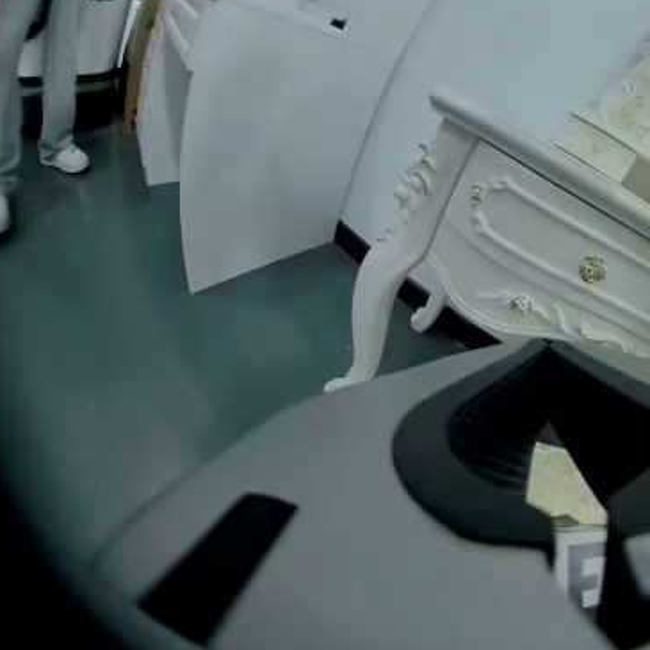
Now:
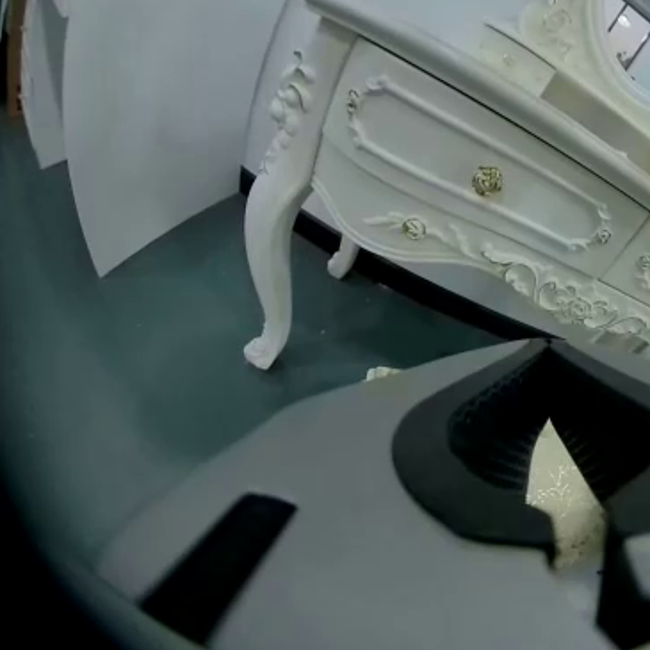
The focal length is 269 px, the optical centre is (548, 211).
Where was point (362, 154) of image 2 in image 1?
[483, 240]
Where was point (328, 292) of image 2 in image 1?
[409, 344]
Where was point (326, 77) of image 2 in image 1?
[448, 170]
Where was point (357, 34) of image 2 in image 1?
[478, 137]
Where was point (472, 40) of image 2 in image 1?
[561, 128]
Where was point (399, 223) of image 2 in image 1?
[508, 300]
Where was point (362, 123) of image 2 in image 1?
[484, 215]
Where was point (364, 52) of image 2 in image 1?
[485, 153]
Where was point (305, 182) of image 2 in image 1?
[421, 254]
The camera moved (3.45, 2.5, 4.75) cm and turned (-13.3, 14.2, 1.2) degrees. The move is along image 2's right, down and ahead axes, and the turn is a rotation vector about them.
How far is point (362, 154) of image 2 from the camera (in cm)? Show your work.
Same point in image 1: (483, 240)
Lens distortion: too large to triangulate
Estimated depth ≈ 24.2 cm
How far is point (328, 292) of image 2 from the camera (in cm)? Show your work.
Same point in image 1: (409, 344)
Lens distortion: too large to triangulate
Estimated depth ≈ 66.8 cm
